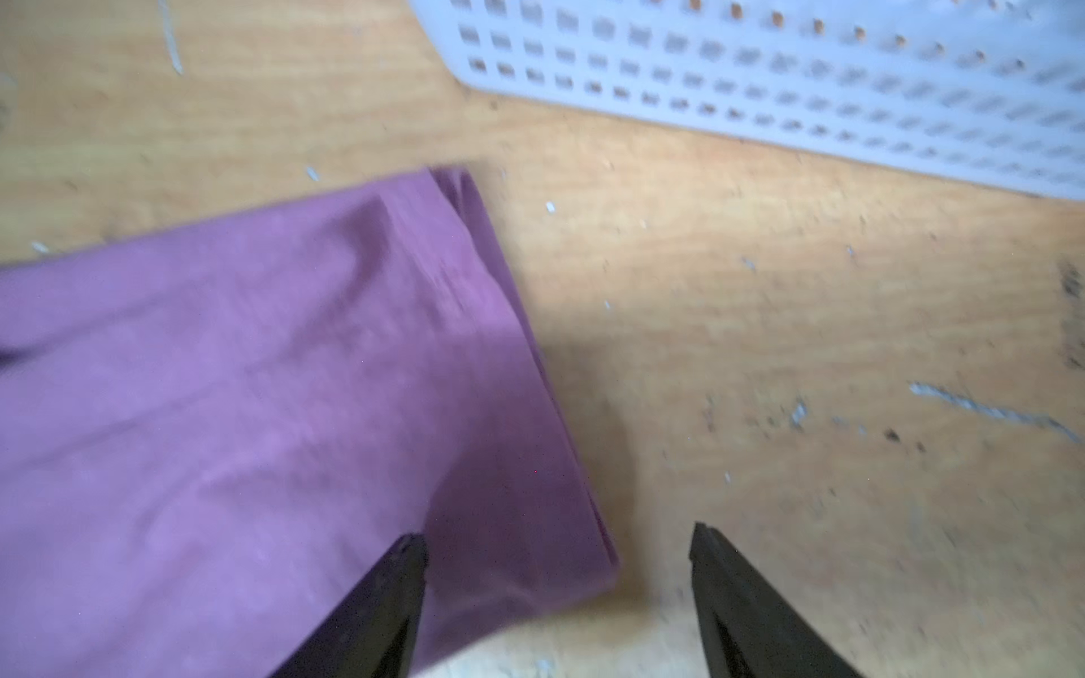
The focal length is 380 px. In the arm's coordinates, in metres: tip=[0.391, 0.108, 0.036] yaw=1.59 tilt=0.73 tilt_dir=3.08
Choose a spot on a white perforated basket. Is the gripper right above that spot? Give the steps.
White perforated basket: at (944, 88)
Going straight down, the gripper lands at: (540, 530)
Gap right in the picture: about 0.113 m
Gap up in the picture: about 0.120 m
Picture right, in the arm's axes = (cos(yaw), sin(yaw)) = (cos(1.59), sin(1.59)) = (-0.019, 1.000)
Picture up, in the arm's axes = (-sin(yaw), cos(yaw)) = (-1.000, -0.019)
Move = gap right * picture right + gap up * picture up = 0.113 * (-0.019, 1.000) + 0.120 * (-1.000, -0.019) = (-0.122, 0.111) m
Target = tip + move = (0.391, 0.108) + (-0.122, 0.111) = (0.269, 0.219) m
Distance to move = sqrt((-0.122)^2 + 0.111^2) = 0.165 m
Lined up (within 0.02 m)? 0.165 >= 0.02, so no
